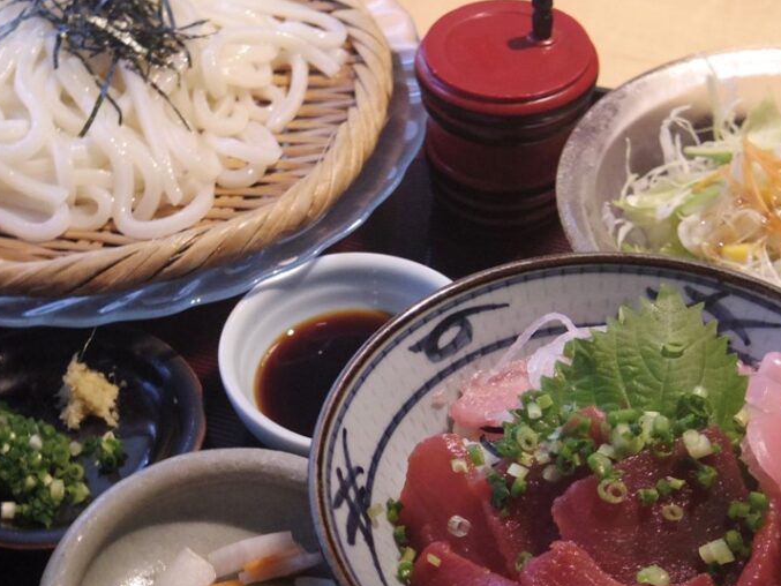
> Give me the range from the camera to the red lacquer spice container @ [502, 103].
512 millimeters
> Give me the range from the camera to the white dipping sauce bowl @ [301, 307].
530 millimeters
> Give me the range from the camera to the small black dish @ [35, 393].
513 millimeters
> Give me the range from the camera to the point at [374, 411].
430 millimeters
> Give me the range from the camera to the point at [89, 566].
445 millimeters
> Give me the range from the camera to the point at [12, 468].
474 millimeters
